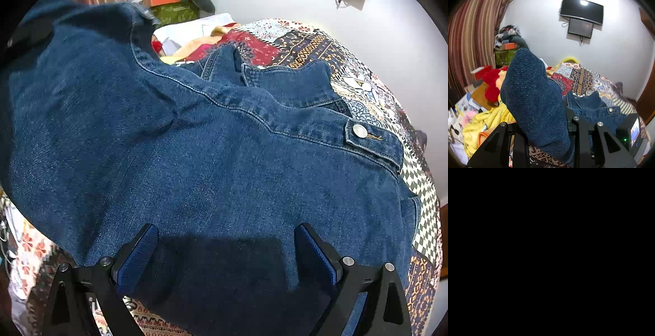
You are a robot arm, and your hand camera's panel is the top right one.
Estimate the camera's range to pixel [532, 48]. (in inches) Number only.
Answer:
58.4
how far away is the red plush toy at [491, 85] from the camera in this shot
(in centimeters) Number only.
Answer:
36.2
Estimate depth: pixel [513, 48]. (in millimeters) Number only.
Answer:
1193
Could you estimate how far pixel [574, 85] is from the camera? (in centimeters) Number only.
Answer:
52.6
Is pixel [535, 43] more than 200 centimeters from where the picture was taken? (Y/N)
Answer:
N
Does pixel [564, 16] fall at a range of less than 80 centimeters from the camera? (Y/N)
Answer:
N
